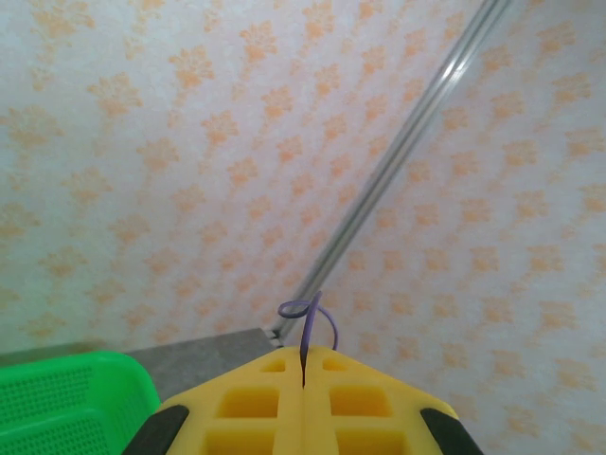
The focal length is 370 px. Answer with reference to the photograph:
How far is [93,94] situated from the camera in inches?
15.92

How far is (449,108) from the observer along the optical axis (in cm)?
74.6

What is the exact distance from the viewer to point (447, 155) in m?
0.744

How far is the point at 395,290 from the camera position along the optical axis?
0.805 metres

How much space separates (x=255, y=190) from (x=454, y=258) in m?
0.408

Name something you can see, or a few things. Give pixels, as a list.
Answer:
- thin purple cable [306, 331]

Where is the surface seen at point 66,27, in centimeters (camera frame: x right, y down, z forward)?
(-22.3, -19.4, 35.5)

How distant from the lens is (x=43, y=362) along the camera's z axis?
509mm

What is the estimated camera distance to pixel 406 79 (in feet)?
2.272

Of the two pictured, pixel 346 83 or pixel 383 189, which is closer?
pixel 346 83

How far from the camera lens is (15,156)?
397 millimetres

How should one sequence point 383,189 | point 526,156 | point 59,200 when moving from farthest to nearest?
1. point 383,189
2. point 526,156
3. point 59,200

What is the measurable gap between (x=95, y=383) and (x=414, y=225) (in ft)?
2.115

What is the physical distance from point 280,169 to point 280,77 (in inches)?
6.38

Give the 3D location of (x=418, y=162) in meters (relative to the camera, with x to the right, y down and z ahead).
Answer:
(0.254, -0.138, 0.782)

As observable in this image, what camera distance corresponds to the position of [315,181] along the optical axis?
2.372 feet

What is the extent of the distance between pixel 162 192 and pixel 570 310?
26.14 inches

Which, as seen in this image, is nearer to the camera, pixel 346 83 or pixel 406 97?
pixel 346 83
